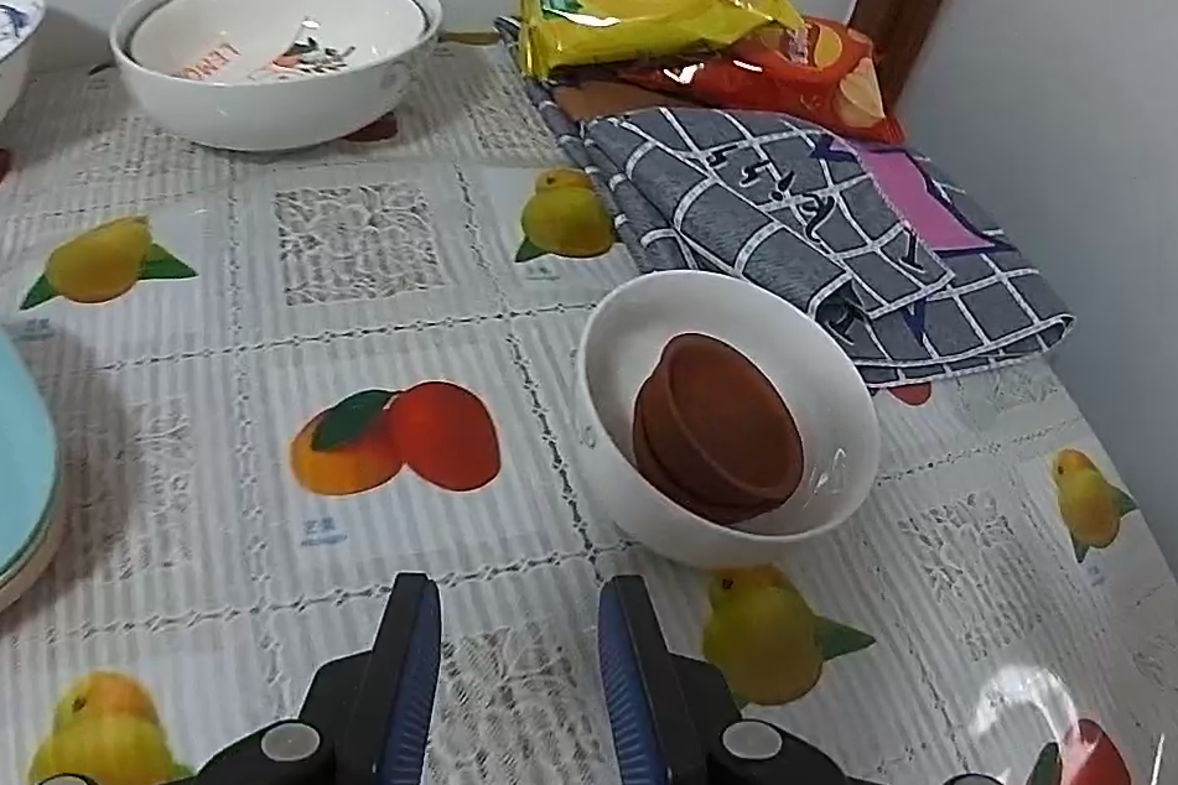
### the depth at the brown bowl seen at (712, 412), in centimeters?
27.6 centimeters

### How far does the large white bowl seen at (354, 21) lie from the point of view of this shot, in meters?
0.453 meters

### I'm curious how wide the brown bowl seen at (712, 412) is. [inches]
2.7 inches

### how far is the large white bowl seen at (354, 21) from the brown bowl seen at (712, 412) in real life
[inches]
14.2 inches

